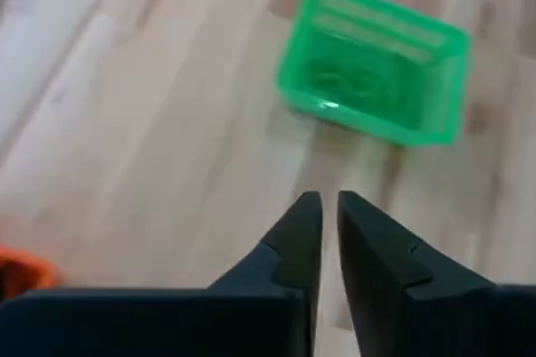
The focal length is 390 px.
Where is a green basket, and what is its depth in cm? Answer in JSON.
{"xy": [375, 62], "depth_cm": 38.1}
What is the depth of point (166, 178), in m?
0.322
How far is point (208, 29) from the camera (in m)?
0.366
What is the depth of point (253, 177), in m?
0.335
